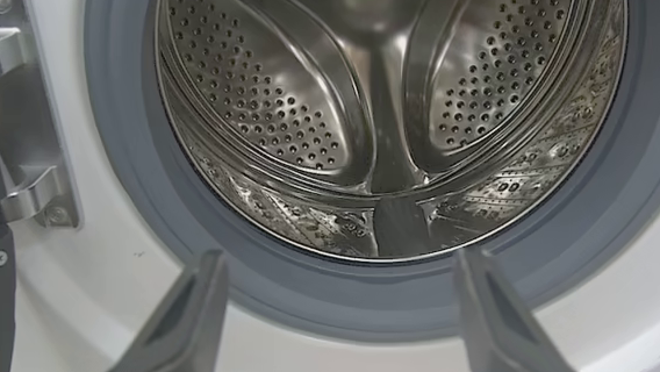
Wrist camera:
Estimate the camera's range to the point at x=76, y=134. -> Roughly 33.5cm.
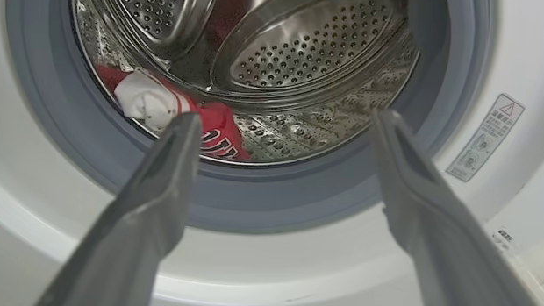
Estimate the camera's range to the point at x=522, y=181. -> Roughly 35.5cm.
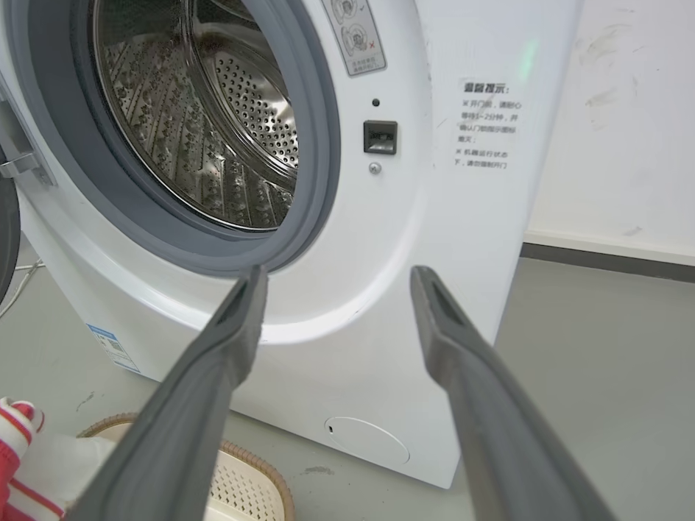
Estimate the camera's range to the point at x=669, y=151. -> Roughly 66.6cm.
